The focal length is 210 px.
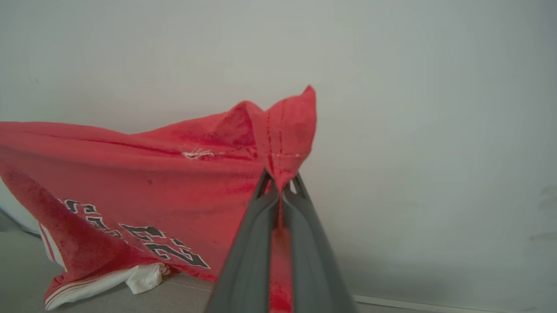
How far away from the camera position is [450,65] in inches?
7.72

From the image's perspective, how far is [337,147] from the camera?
0.264 m

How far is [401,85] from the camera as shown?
0.700ft

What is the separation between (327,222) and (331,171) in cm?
10.5

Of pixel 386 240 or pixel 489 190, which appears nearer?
pixel 489 190

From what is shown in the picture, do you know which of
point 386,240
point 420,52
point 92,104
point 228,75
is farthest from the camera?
point 386,240

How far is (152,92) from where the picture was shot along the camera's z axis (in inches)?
10.31

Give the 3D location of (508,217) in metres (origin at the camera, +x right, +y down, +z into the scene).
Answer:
(0.328, 0.091, 0.282)

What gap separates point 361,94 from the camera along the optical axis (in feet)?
0.737

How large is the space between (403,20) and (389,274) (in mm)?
421

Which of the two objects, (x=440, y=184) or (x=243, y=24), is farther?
(x=440, y=184)

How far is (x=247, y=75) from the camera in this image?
23.3cm

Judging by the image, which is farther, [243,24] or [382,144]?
[382,144]

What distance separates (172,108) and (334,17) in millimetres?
214

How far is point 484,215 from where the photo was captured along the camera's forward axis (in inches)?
11.29

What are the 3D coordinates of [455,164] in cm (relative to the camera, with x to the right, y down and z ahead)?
(21.7, 1.3, 25.2)

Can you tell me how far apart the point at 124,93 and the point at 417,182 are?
398mm

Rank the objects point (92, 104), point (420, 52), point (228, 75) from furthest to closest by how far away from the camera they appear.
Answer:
point (92, 104) > point (228, 75) > point (420, 52)

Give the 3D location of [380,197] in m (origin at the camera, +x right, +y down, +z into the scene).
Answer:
(0.146, 0.061, 0.298)

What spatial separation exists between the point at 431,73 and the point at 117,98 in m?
0.369

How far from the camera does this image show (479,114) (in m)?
0.215

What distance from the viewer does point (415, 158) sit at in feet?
0.837

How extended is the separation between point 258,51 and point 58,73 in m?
0.276
